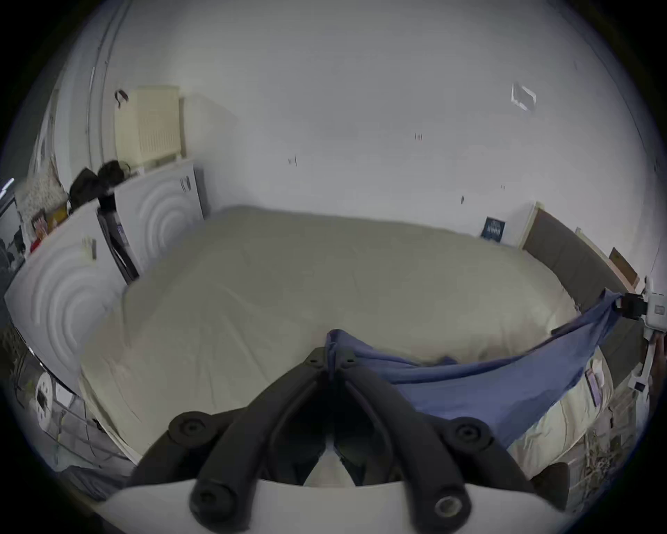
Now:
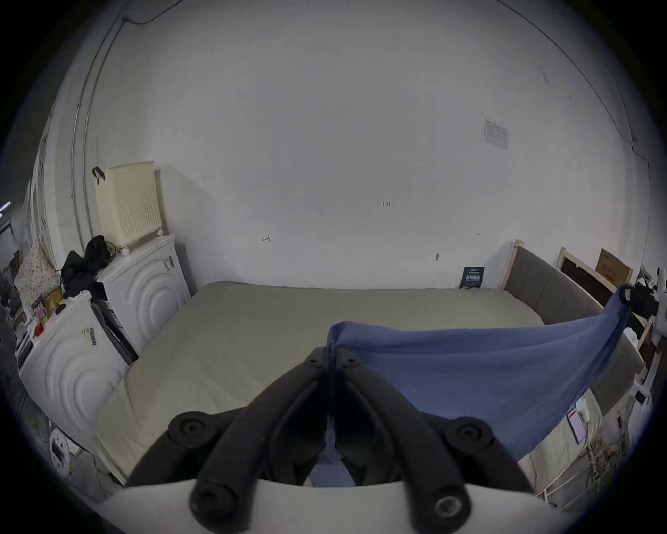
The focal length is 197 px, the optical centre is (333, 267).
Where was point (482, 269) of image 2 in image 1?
[502, 224]
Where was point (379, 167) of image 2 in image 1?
[413, 103]
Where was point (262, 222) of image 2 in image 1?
[289, 144]
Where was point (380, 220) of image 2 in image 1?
[410, 153]
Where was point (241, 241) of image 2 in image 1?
[264, 163]
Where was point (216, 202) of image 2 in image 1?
[243, 124]
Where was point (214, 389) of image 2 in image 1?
[223, 293]
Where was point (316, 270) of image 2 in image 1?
[341, 196]
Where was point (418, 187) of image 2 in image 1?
[449, 128]
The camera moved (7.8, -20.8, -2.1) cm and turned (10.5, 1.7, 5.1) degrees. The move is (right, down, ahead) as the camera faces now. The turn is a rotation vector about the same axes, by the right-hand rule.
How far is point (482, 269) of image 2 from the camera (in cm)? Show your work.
In image 1: (502, 224)
Lens distortion: too large to triangulate
Estimated depth: about 105.6 cm
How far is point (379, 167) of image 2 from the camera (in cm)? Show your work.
In image 1: (413, 103)
Lens distortion: too large to triangulate
Estimated depth: about 86.1 cm
